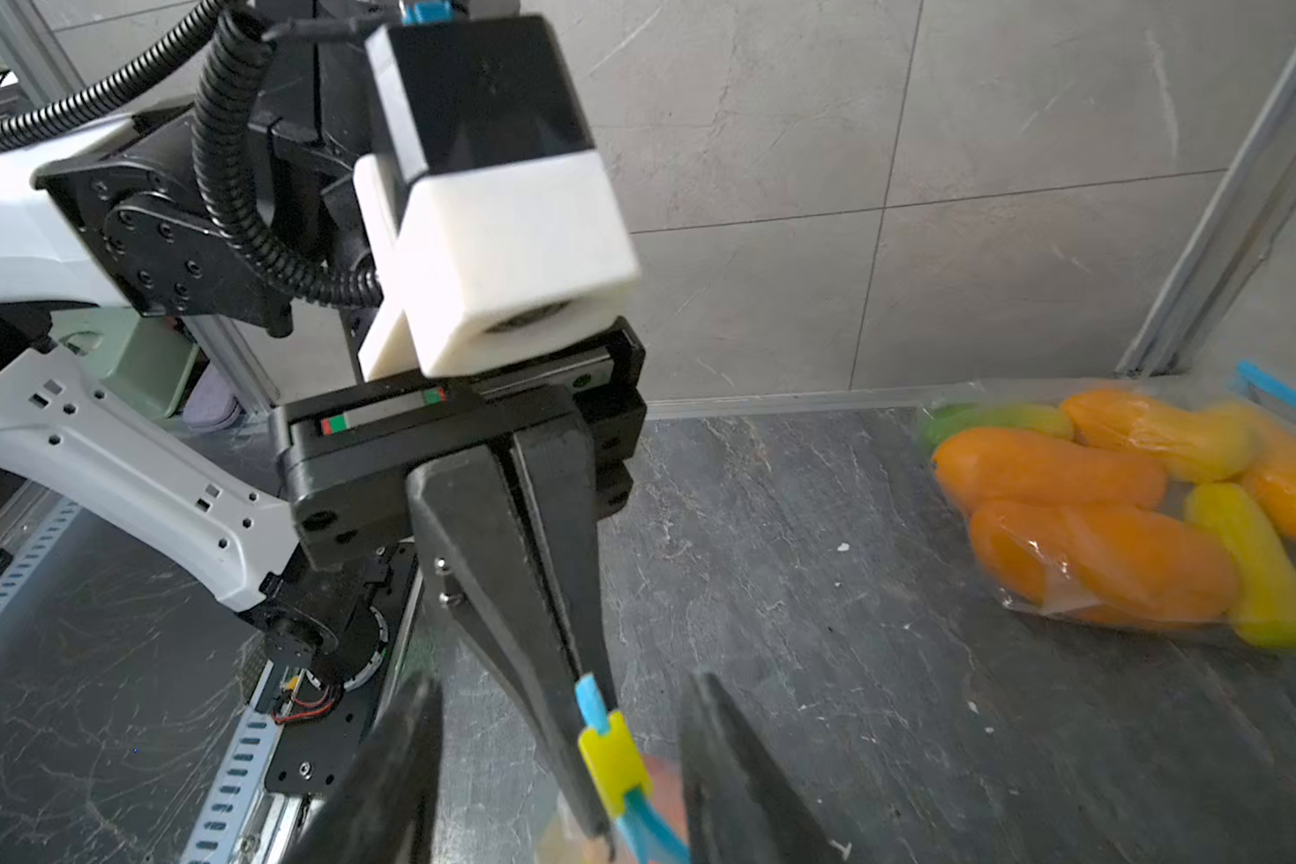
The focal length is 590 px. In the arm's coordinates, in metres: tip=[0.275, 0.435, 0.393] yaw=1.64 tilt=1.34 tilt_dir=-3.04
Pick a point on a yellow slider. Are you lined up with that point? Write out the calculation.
Yellow slider: at (612, 754)
Where the gripper would land if it went straight down: (592, 770)
Error right in the picture: about 0.004 m
Error up in the picture: about 0.003 m
Picture right, in the arm's axes = (cos(yaw), sin(yaw)) = (cos(1.64), sin(1.64)) = (-0.069, 0.998)
Picture up, in the arm's axes = (-sin(yaw), cos(yaw)) = (-0.998, -0.069)
Move = error right * picture right + error up * picture up = 0.004 * (-0.069, 0.998) + 0.003 * (-0.998, -0.069) = (-0.003, 0.004) m
Target = tip + move = (0.275, 0.435) + (-0.003, 0.004) = (0.272, 0.439) m
Length of the move = sqrt((-0.003)^2 + 0.004^2) = 0.005 m
Lined up (within 0.02 m)? 0.005 < 0.02, so yes
